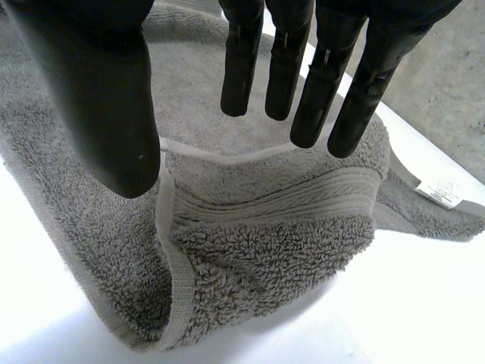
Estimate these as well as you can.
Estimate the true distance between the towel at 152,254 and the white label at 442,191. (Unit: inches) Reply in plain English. It's about 11.2 inches.
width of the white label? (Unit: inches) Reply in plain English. I'd estimate 0.9 inches.
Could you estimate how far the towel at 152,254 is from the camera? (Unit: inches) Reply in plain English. Estimated at 5.9 inches.
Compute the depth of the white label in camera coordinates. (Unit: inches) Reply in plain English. Roughly 11.5 inches from the viewpoint.
